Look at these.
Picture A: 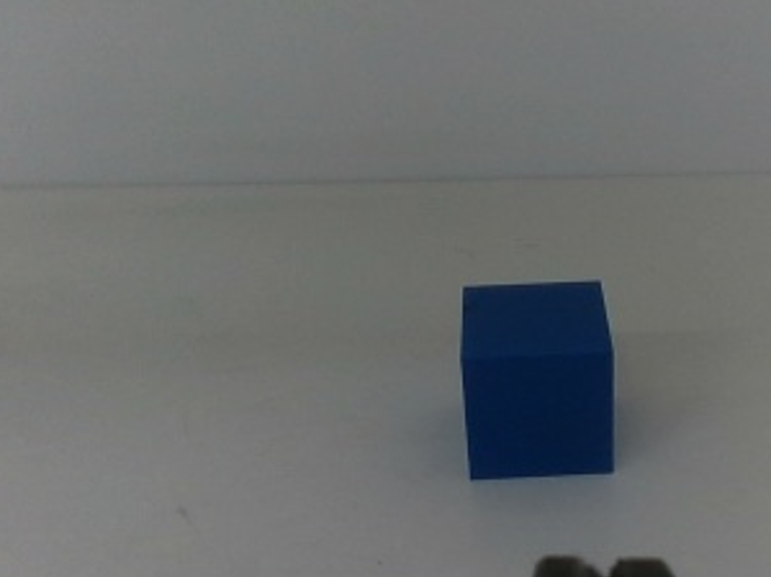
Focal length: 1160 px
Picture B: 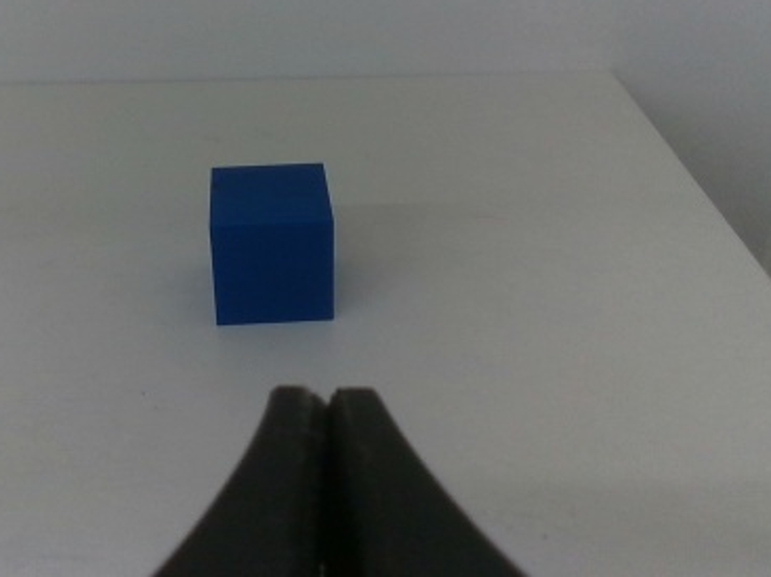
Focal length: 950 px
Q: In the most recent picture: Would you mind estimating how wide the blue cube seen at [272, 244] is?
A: 0.05 metres
